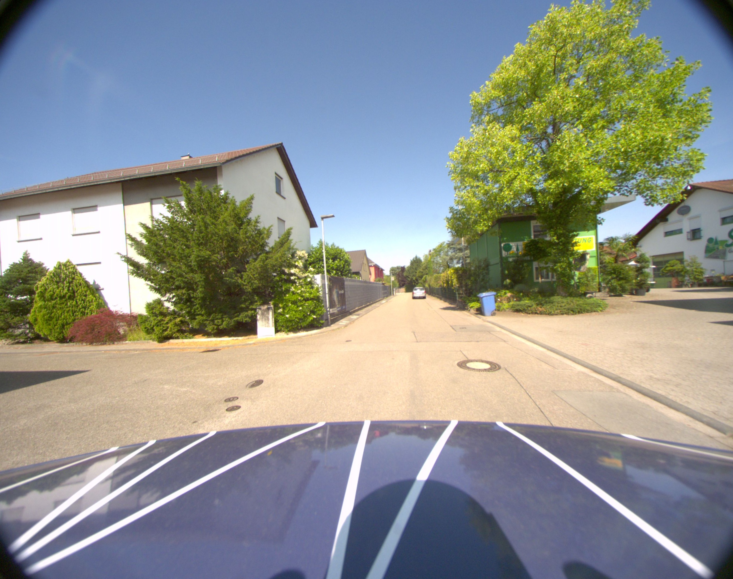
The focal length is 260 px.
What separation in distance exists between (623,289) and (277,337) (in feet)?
64.2

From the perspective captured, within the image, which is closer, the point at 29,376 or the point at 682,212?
the point at 29,376

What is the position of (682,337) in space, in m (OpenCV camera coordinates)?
(7.35, 1.06, 6.01)

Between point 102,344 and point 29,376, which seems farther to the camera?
point 102,344

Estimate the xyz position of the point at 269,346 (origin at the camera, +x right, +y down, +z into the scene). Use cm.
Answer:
(-327, 182, 861)

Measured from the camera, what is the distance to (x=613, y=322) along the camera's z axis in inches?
322

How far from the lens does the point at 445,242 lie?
248ft

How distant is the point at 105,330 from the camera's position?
10.2m

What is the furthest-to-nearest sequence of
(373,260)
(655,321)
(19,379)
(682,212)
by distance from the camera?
(373,260), (682,212), (655,321), (19,379)

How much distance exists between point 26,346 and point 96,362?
24.8 feet

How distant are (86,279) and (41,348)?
11.5 ft

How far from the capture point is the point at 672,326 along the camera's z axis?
7.11 m

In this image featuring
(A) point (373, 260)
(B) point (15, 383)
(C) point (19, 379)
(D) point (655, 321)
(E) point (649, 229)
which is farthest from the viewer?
(A) point (373, 260)

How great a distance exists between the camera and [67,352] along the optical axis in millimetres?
9668

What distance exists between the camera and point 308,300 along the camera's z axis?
10179mm

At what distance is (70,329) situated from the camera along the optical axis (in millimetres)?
10912

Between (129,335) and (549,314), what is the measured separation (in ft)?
57.0

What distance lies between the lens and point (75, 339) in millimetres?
11023

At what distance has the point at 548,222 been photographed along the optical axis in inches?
458

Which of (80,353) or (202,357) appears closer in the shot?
(202,357)

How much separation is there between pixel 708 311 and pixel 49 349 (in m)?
25.3

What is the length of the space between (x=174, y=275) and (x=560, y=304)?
14.4 meters

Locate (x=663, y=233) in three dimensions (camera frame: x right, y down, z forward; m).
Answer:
(32.57, -6.44, 28.42)
